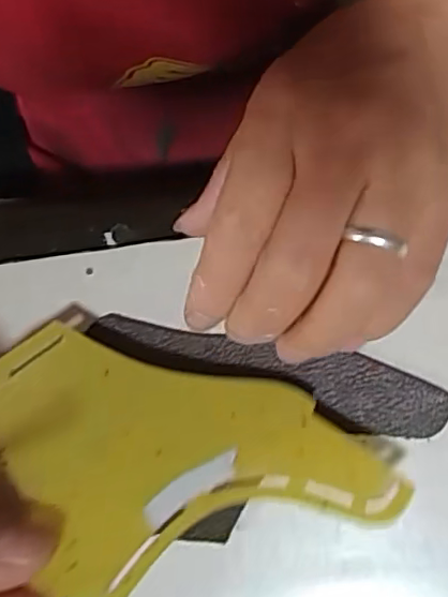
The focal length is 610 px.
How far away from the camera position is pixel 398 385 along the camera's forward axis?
0.233 meters

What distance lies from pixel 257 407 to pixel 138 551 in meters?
0.056

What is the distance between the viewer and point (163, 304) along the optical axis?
0.832 ft

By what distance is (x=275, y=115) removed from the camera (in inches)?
7.07

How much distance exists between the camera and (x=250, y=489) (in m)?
0.212

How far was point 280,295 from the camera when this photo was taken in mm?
178

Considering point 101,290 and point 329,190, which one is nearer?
point 329,190

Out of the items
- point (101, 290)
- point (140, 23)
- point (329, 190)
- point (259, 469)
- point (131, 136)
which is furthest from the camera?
point (131, 136)

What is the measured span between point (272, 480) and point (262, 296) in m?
0.068

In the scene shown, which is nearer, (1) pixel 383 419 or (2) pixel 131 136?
(1) pixel 383 419

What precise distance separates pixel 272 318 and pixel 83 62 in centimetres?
11.9

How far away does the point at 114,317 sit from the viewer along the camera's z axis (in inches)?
10.00

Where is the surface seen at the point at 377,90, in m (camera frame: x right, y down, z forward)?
(0.047, -0.064, 0.177)

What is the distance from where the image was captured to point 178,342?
0.250 metres

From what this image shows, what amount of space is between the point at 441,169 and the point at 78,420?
146 millimetres

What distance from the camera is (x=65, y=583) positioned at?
0.202 m

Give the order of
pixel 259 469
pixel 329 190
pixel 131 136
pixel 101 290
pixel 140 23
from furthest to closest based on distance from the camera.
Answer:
pixel 131 136, pixel 101 290, pixel 259 469, pixel 140 23, pixel 329 190

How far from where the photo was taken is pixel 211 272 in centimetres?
19.6

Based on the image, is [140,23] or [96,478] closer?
[140,23]

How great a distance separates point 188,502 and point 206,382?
0.040 metres

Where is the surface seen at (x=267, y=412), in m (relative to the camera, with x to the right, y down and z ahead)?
(0.016, 0.039, 0.225)

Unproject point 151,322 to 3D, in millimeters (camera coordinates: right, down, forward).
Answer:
(-27, 8, 253)

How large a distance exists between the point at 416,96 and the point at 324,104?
33 mm
